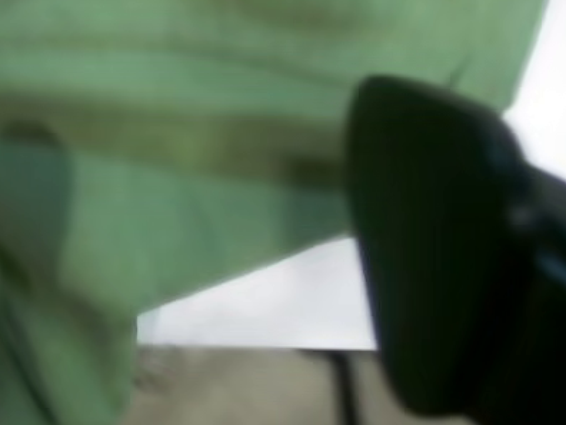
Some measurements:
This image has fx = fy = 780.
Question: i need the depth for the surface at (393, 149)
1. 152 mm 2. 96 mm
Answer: 2.

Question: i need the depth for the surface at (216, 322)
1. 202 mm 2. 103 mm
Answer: 1.

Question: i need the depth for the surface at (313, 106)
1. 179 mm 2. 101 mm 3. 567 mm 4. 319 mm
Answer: 1.

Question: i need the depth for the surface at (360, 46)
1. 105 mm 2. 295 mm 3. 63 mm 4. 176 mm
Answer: 4.

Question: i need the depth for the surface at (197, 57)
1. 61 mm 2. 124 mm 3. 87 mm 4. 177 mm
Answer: 4.

